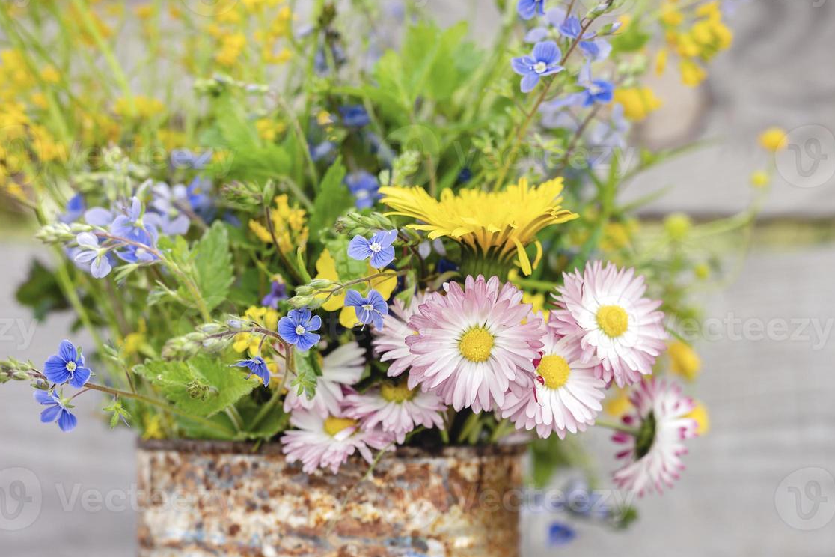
<question>What does the pink daisy flower located at (473, 343) measure across?</question>
<answer>25 mm</answer>
<question>Work out how far the yellow dandelion flower located at (485, 216) is from the camera's viewpoint.
(a) 375 mm (b) 238 mm</question>
<answer>b</answer>
<question>Guess the length of the green leaf located at (197, 382).
(a) 24 mm (b) 36 mm</question>
<answer>a</answer>
<question>Range to the yellow flower cluster located at (692, 37)?
(a) 186 mm (b) 293 mm</question>
<answer>b</answer>
